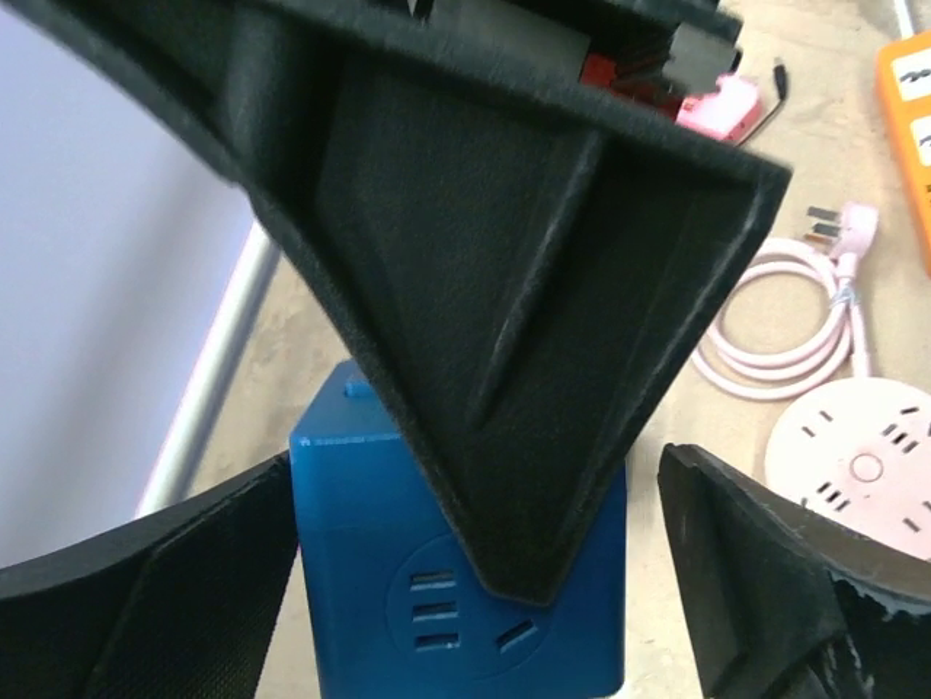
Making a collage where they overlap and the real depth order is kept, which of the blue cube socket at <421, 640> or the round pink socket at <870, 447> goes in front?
The blue cube socket
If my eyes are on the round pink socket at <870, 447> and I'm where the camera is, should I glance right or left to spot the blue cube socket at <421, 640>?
Left
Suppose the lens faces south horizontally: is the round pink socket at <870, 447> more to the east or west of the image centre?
West
